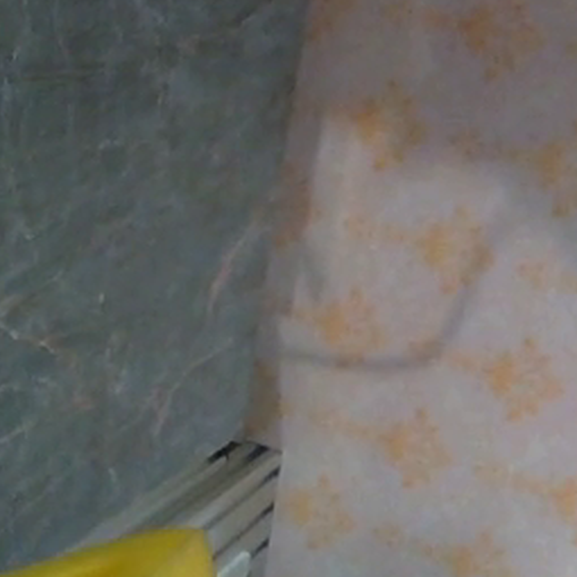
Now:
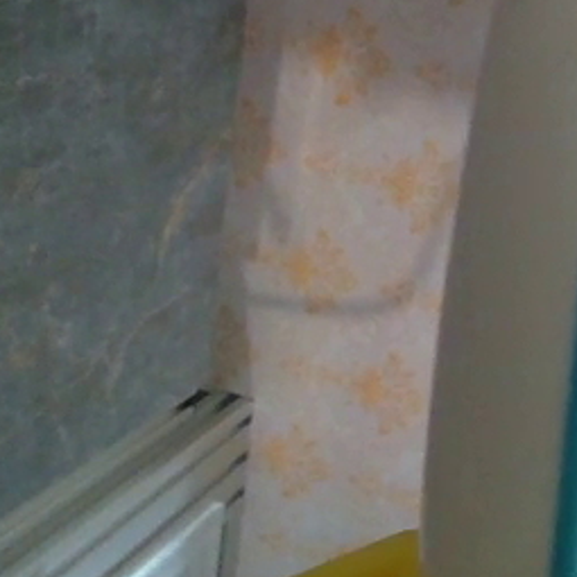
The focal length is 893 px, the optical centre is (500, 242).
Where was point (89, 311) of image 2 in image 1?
[143, 359]
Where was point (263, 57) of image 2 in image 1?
[306, 125]
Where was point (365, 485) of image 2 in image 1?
[387, 538]
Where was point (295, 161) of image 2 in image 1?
[332, 223]
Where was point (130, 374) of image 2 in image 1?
[174, 421]
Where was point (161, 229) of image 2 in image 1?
[211, 284]
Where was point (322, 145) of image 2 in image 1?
[358, 208]
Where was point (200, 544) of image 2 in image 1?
out of view
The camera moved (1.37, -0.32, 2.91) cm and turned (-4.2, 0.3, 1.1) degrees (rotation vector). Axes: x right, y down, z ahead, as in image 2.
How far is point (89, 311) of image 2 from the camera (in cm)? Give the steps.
Same point in image 1: (143, 359)
Lens distortion: small
With the camera's turn undone = (143, 359) rotated by (4.2, -0.3, -1.1) degrees = (142, 300)
Parallax in x = 142 - 89 = 53 px
Pixels from centre = 142 - 500 = -358 px
Depth = (focal length * move right - pixels from centre * move ahead) / parallax = (893 * 1.37 - (-358) * 2.91) / 53 = (1223.41 - (-1041.78)) / 53 = 2265.19 / 53 = 42.7 cm
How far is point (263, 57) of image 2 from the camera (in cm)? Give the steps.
Same point in image 1: (306, 125)
Lens distortion: small
With the camera's turn undone = (306, 125) rotated by (4.2, -0.3, -1.1) degrees = (296, 61)
Parallax in x = 296 - 263 = 33 px
Pixels from centre = 296 - 500 = -204 px
Depth = (focal length * move right - pixels from centre * move ahead) / parallax = (893 * 1.37 - (-204) * 2.91) / 33 = (1223.41 - (-593.64)) / 33 = 1817.05 / 33 = 55.1 cm
